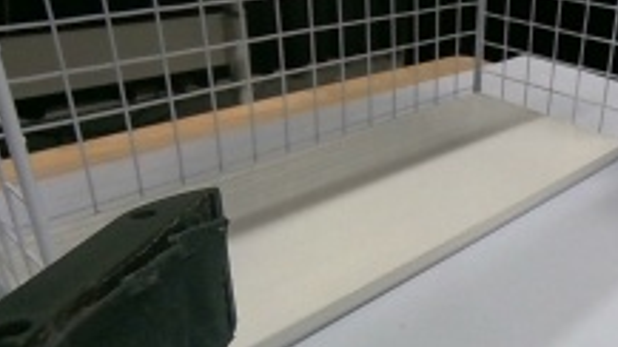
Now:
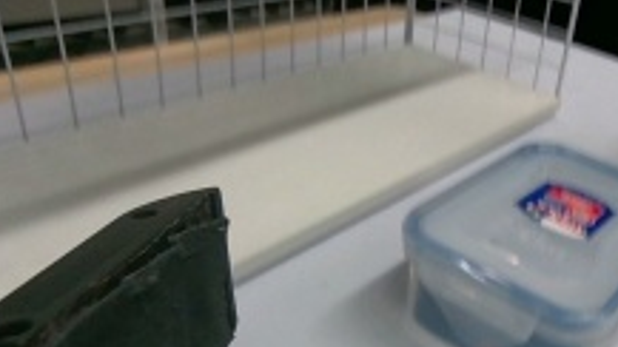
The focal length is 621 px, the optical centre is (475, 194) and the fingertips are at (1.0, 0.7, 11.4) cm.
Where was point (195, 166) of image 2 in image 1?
[285, 217]
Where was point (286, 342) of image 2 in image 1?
out of view
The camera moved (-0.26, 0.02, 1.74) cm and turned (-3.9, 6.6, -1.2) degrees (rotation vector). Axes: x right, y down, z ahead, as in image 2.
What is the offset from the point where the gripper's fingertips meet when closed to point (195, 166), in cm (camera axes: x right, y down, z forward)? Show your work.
In image 1: (285, 217)
Lens distortion: small
With the camera's turn undone = (285, 217) rotated by (3.9, -6.6, 1.2) degrees = (204, 170)
Shift in x = 204 − 195 = 9 px, too small to triangulate
Estimated depth ≈ 32.7 cm
Right of the camera ≈ -14.9 cm
Down from the camera ≈ -1.5 cm
From the fingertips = (right, down, depth) − fingertips = (-14.9, -1.5, 32.7) − (1.0, 0.7, 11.4) = (-15.9, -2.2, 21.3) cm
Between the fingers? no
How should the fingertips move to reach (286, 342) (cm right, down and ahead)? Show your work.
In image 1: out of view, so can't triangulate
Estimated depth ≈ 25.0 cm
Right of the camera = (x − centre x) × depth / focal length = (286 − 475) × 25.0 / 621 = -7.6 cm
Down from the camera = (y − centre y) × depth / focal length = (342 − 194) × 25.0 / 621 = 6.0 cm
From the fingertips = (right, down, depth) − fingertips = (-7.6, 6.0, 25.0) − (1.0, 0.7, 11.4) = (-8.6, 5.3, 13.6) cm
Between the fingers? no
